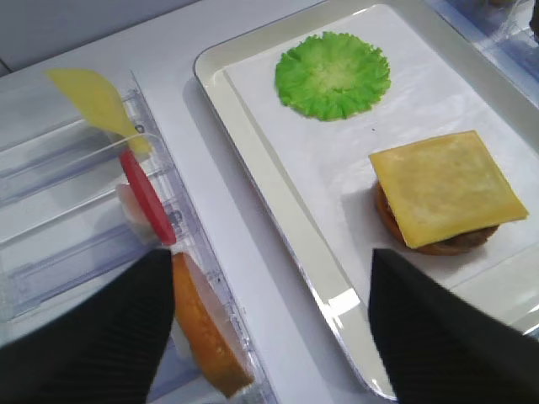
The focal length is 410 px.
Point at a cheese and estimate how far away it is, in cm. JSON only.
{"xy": [446, 188], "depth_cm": 30.5}
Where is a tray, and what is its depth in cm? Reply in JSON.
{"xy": [339, 289], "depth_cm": 31.4}
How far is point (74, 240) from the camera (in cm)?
36.2
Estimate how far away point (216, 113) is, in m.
0.387
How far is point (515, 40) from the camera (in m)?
0.432
